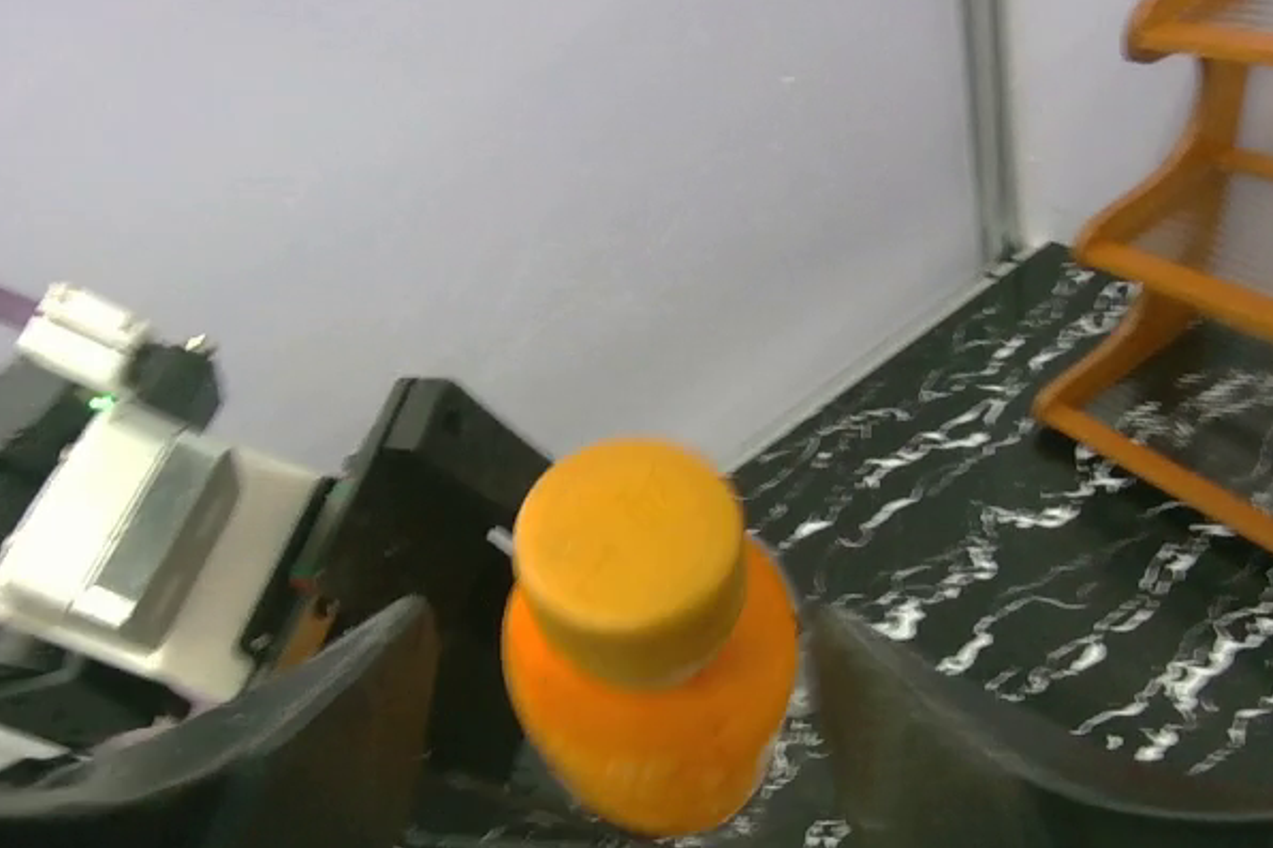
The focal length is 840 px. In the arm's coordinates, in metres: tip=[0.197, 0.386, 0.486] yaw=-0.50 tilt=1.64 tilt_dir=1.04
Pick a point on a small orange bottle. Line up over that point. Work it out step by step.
Small orange bottle: pixel (650, 656)
Where the gripper would land: (613, 624)
Offset right in the picture ~ 0.008 m
Offset up in the picture ~ -0.012 m
Picture right, in the arm's axes = (cos(yaw), sin(yaw)) = (cos(-0.50), sin(-0.50)) = (0.878, -0.479)
Picture up, in the arm's axes = (-sin(yaw), cos(yaw)) = (0.479, 0.878)
Move = offset right * picture right + offset up * picture up = 0.008 * (0.878, -0.479) + (-0.012) * (0.479, 0.878) = (0.001, -0.014) m
Target = tip + move = (0.197, 0.386) + (0.001, -0.014) = (0.198, 0.372) m
Length of the move = sqrt(0.001**2 + (-0.014)**2) = 0.014 m
Lined up before moving (within 0.02 m)? 0.014 < 0.02, so yes
